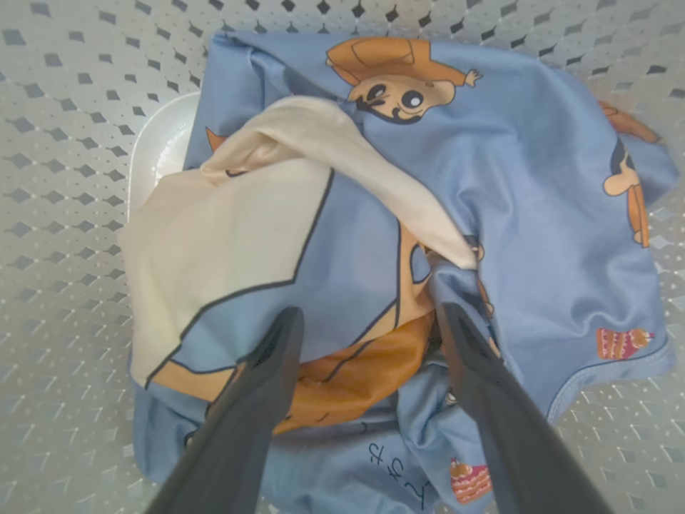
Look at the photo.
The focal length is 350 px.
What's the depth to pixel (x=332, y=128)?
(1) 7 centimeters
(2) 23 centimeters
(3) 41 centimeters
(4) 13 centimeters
4
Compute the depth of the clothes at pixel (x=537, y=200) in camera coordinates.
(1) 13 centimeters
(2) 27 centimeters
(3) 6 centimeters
1
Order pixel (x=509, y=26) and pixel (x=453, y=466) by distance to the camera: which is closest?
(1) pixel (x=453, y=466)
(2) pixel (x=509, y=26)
2
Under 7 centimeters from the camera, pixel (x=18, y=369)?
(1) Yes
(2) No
2
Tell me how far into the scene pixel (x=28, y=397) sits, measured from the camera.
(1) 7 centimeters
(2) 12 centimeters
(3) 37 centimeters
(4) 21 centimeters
2
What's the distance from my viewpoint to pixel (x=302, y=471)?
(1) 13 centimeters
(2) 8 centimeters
1
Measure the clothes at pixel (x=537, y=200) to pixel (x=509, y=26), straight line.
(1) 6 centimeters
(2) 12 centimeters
1
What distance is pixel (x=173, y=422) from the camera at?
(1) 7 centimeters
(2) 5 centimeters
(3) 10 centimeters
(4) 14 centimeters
4
